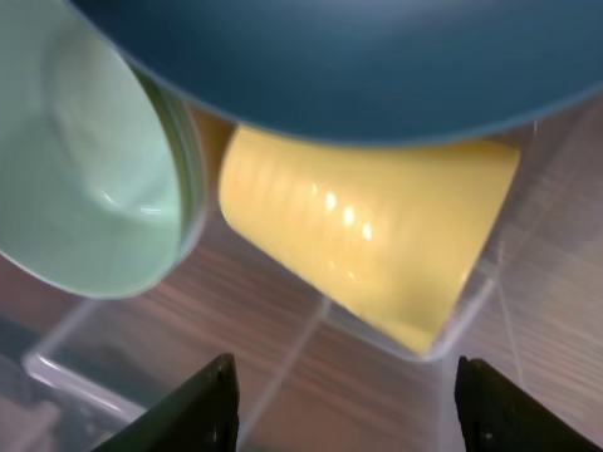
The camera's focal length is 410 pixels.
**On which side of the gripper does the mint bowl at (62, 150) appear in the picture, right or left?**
left

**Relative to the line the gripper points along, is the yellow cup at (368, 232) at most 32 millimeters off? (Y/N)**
Y

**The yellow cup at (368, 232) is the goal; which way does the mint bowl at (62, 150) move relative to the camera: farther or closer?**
closer

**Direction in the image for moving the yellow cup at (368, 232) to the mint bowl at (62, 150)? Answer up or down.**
up

